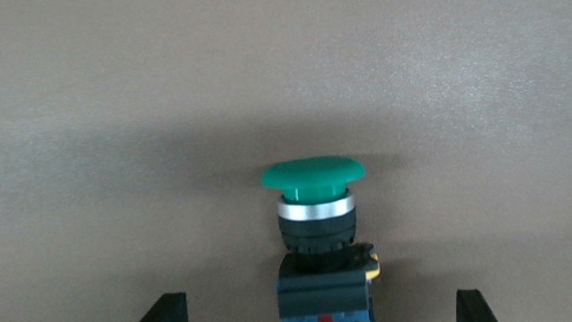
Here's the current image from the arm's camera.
Question: What left-right and up-down translation of the end effector aligns it with the round green cap, leaving depth alone in cm? Format: JSON Use signs: + is right and up.
Answer: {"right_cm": -0.2, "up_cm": 4.2}

Question: Along the approach vector, what's the offset from the TCP to the round green cap in cm? Format: JSON
Answer: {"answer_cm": 0.9}

